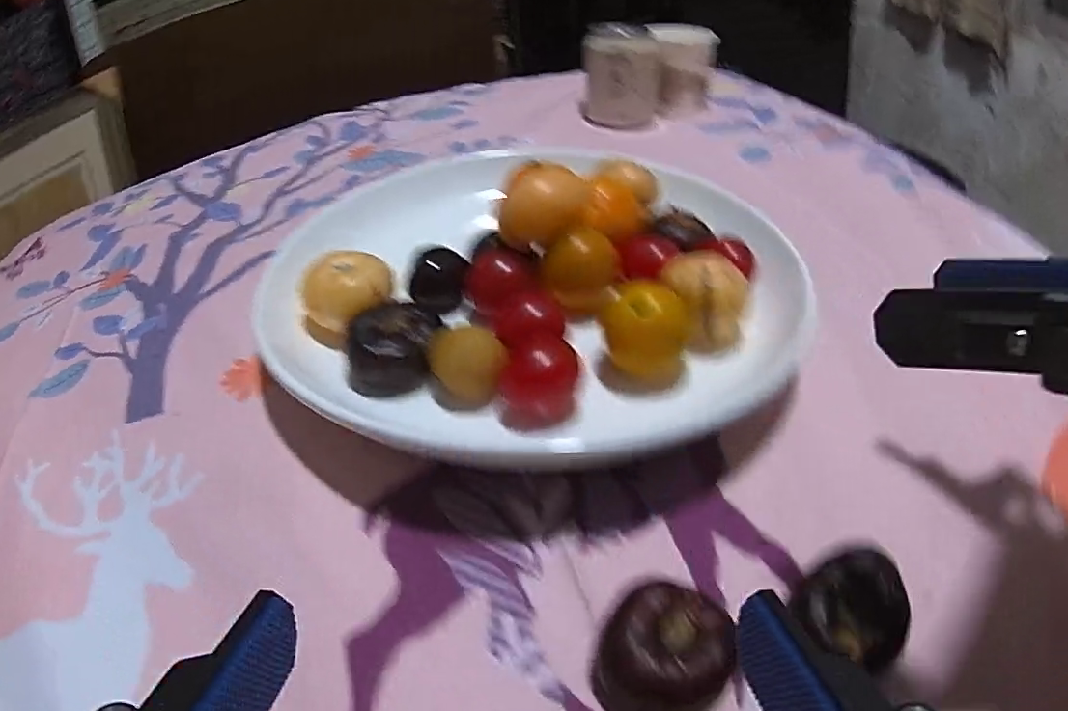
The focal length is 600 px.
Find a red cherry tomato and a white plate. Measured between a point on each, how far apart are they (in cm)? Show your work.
Red cherry tomato: pixel (536, 385), depth ≈ 20.8 cm
White plate: pixel (439, 203), depth ≈ 33.6 cm
Difference in the image plane ≈ 13.4 cm
Depth difference = 33.6 - 20.8 = 12.8 cm
Distance = √(difference in the image plane² + depth difference²) = √(13.4² + 12.8²) = 18.5 cm
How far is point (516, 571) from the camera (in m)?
0.192
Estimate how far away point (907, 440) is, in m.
0.216
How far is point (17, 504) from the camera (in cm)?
20.9
